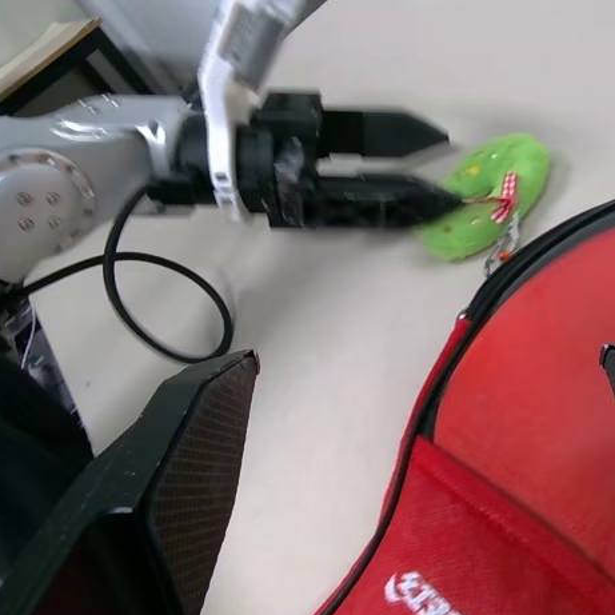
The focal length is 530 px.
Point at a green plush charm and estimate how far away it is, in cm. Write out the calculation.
Location: (500, 176)
Edges: (429, 252), (539, 143)
Span in pixels = √((539 − 429)² + (252 − 143)²) = 155 px
Actual span ≈ 7.7 cm
Distance from the camera = focal length × actual span / span in pixels = 530 × 7.7 / 155 = 26.3 cm
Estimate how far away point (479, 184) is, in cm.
27.1
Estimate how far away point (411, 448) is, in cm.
20.3
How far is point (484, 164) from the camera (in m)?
0.274
